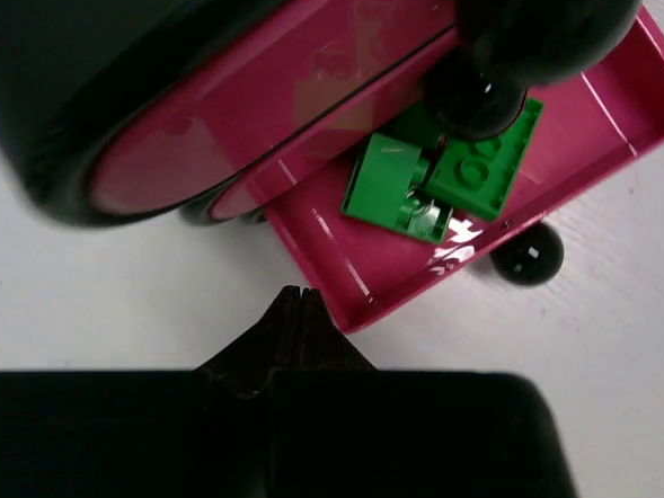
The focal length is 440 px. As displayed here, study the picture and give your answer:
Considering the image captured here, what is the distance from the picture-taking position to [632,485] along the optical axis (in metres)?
0.23

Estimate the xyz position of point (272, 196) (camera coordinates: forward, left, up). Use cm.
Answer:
(16.7, 2.3, 2.0)

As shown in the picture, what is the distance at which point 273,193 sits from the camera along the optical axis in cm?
16.4

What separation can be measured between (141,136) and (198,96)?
0.036 feet

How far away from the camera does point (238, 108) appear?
0.259 ft

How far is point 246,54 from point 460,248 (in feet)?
0.55

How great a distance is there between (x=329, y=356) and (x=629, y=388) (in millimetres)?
211

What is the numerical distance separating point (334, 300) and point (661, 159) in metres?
0.17

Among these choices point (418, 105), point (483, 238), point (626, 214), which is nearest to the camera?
point (418, 105)

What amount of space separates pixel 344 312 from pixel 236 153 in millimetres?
122

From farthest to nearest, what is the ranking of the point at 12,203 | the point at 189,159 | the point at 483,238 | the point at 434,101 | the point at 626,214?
the point at 12,203
the point at 626,214
the point at 483,238
the point at 434,101
the point at 189,159

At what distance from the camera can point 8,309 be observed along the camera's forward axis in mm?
261

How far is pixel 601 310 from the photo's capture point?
0.23m

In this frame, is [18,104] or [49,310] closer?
[18,104]

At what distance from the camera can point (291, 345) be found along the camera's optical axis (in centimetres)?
9.4

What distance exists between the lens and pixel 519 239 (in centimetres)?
18.9

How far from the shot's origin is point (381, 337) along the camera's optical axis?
238 millimetres

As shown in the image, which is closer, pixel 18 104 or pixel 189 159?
pixel 18 104

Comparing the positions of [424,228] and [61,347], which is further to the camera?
[61,347]

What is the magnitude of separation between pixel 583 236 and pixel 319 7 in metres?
0.21

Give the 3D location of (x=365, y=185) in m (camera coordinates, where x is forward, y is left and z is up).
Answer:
(0.166, -0.013, 0.024)

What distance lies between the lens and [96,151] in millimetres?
64

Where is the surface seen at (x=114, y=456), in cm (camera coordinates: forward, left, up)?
(3.0, 1.5, -1.4)
